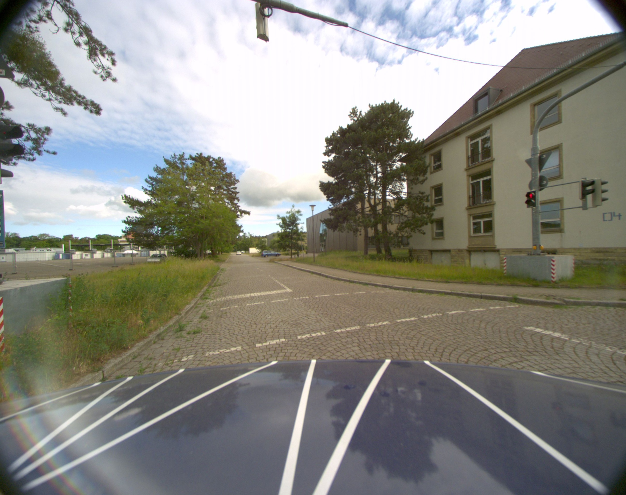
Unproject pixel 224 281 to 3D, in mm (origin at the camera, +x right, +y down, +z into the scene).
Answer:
(-5252, 1821, 12883)

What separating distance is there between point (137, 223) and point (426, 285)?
39.5 metres

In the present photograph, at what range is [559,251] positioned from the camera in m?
14.2

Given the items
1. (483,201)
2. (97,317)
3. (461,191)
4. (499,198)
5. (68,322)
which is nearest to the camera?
(68,322)

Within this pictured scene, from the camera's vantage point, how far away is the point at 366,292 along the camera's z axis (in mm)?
8465

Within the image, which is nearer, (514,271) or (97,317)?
(97,317)

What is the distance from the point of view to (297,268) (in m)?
18.3

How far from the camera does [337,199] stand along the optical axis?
22.3m

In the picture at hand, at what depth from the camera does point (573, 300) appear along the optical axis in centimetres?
627

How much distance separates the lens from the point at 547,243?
14.8 meters

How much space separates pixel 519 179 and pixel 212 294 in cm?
2167

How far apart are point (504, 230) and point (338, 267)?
13486mm

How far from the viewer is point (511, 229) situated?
16671 millimetres

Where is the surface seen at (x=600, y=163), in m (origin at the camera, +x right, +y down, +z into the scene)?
(16.32, -4.89, 12.54)

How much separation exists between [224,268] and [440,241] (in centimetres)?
2207

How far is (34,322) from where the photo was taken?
10.9ft

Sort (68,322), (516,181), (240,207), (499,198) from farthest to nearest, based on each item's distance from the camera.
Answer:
(240,207) → (499,198) → (516,181) → (68,322)

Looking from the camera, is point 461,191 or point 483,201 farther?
point 461,191

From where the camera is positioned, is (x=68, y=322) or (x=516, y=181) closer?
(x=68, y=322)

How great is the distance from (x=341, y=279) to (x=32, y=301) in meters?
10.1

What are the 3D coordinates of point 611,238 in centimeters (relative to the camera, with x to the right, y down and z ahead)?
(1662, -63, 1230)

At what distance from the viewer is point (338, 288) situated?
9322mm

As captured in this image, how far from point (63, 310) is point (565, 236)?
74.7 ft
